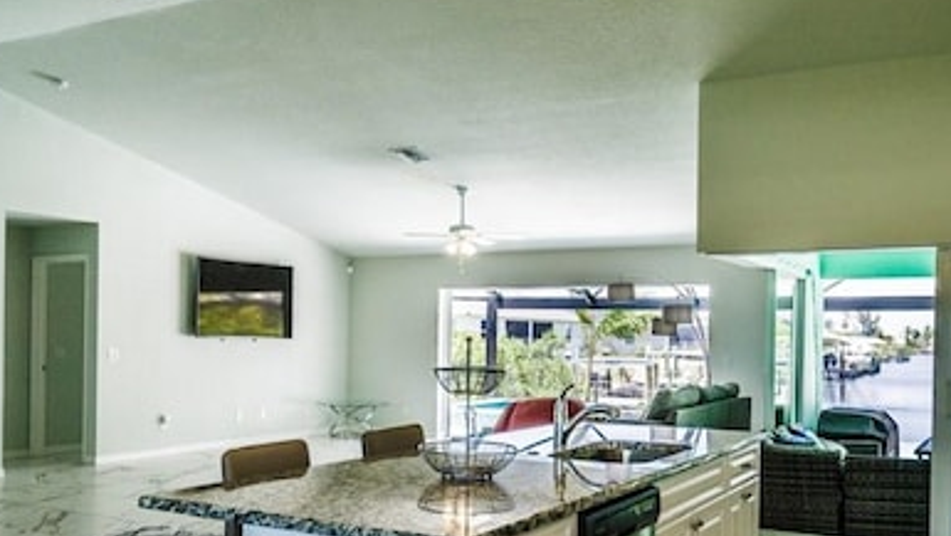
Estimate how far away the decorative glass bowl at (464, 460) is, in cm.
248.6
